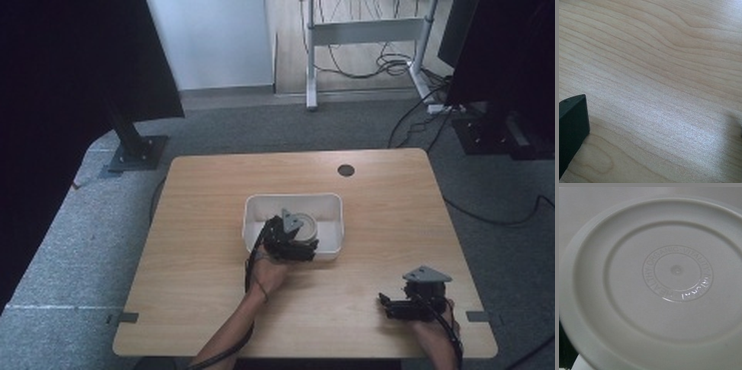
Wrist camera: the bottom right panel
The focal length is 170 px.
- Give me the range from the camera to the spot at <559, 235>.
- approx. 12.0 cm
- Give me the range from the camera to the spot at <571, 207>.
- approx. 11.5 cm
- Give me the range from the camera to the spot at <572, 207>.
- approx. 11.5 cm
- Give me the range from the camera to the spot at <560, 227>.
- approx. 11.8 cm
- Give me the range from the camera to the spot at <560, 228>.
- approx. 11.8 cm
